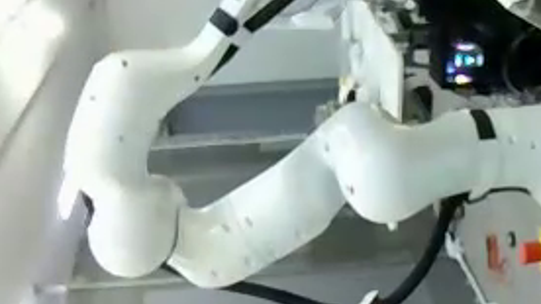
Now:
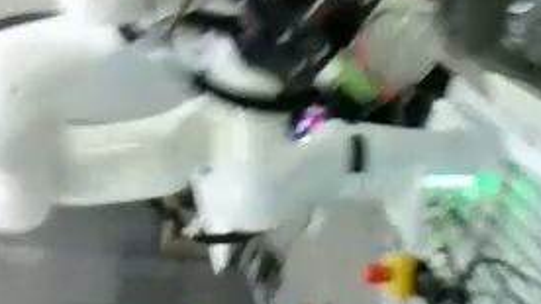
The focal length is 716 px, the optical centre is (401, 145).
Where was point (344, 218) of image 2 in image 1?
hidden
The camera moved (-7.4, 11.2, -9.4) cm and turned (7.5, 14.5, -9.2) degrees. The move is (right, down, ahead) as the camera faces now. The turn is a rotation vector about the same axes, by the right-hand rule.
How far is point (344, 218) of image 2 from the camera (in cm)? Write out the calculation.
Same point in image 1: hidden, so can't triangulate
Depth ≈ 332.2 cm
